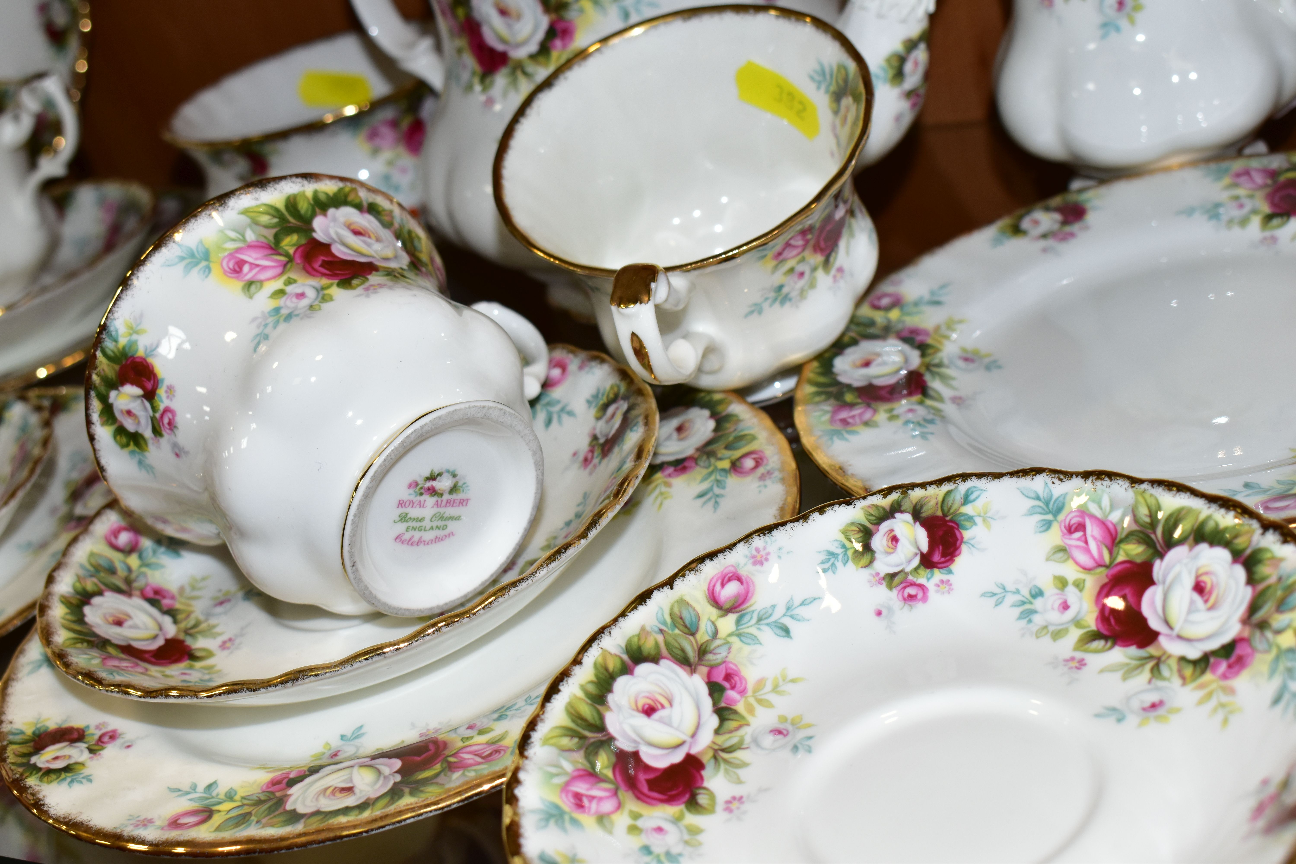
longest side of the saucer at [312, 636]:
14.1 cm.
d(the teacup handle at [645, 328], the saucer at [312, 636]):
10.7 cm.
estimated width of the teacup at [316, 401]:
9.9 cm.
